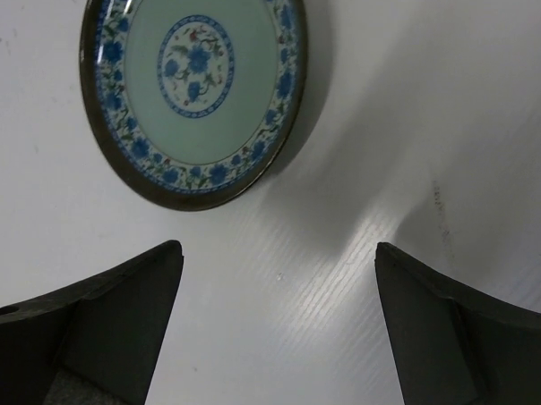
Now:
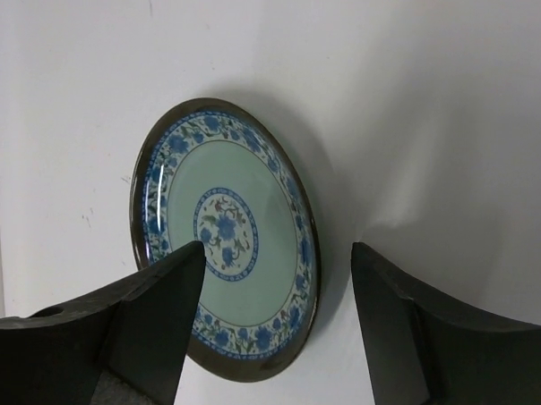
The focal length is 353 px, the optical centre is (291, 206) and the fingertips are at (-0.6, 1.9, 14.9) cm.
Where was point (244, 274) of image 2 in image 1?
[210, 110]
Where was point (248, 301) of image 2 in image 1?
[208, 139]
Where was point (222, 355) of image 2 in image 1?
[169, 190]
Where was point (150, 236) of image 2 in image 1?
[102, 62]
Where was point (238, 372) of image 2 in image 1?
[185, 203]
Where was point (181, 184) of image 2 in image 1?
[152, 7]
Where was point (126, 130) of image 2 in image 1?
out of view
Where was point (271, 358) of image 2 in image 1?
[225, 190]
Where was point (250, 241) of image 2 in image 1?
[223, 75]
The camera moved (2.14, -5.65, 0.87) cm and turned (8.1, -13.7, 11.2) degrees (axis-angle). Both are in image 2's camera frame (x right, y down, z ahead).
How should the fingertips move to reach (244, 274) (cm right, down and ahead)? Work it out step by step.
In image 1: (210, 110)
Lens distortion: small
Without the rotation = (210, 110) rotated by (-8.1, 13.7, -11.2) degrees = (285, 172)
Shift in y = 172 - 274 = -102 px
Pixels from centre = 172 - 206 = -34 px
Depth = (focal length * move down - pixels from centre * move ahead) / shift = (353 * (-5.65) - (-34) * 0.87) / (-102) = (-1994.45 - (-29.58)) / (-102) = -1964.87 / (-102) = 19.3 cm
Right of the camera = (x - centre x) * depth / focal length = (244 - 291) * 19.3 / 353 = -2.6 cm
Down from the camera = (y - centre y) * depth / focal length = (274 - 206) * 19.3 / 353 = 3.7 cm
From the fingertips = (right, down, depth) - fingertips = (-2.6, 3.7, 19.3) - (-0.6, 1.9, 14.9) = (-2.0, 1.8, 4.4) cm
Is that point where the fingertips would close? no
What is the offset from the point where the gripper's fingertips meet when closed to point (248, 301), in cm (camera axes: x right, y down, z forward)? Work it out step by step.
In image 1: (208, 139)
Lens distortion: small
Without the rotation = (208, 139) rotated by (-8.1, 13.7, -11.2) degrees = (288, 199)
Shift in y = 199 - 301 = -102 px
Pixels from centre = 199 - 206 = -7 px
Depth = (focal length * move down - pixels from centre * move ahead) / shift = (353 * (-5.65) - (-7) * 0.87) / (-102) = (-1994.45 - (-6.09)) / (-102) = -1988.36 / (-102) = 19.5 cm
Right of the camera = (x - centre x) * depth / focal length = (248 - 291) * 19.5 / 353 = -2.4 cm
Down from the camera = (y - centre y) * depth / focal length = (301 - 206) * 19.5 / 353 = 5.2 cm
From the fingertips = (right, down, depth) - fingertips = (-2.4, 5.2, 19.5) - (-0.6, 1.9, 14.9) = (-1.8, 3.3, 4.6) cm
Is that point where the fingertips would close? no
